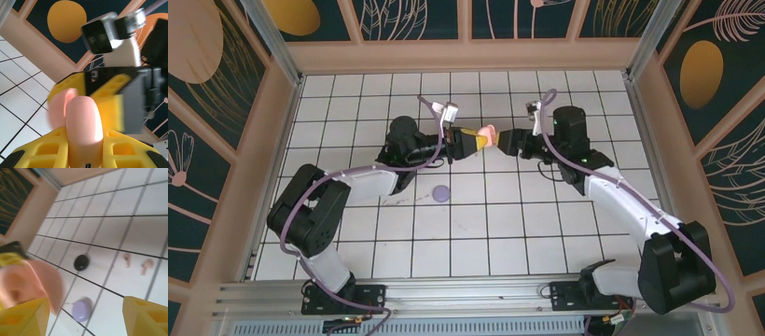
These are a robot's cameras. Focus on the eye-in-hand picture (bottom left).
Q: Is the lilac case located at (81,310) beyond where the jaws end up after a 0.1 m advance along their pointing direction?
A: Yep.
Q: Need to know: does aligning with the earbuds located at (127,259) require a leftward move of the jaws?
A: Nope.
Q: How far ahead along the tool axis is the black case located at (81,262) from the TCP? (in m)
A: Looks like 0.267 m.
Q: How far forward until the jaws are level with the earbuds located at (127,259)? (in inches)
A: Around 8.2 in to go.
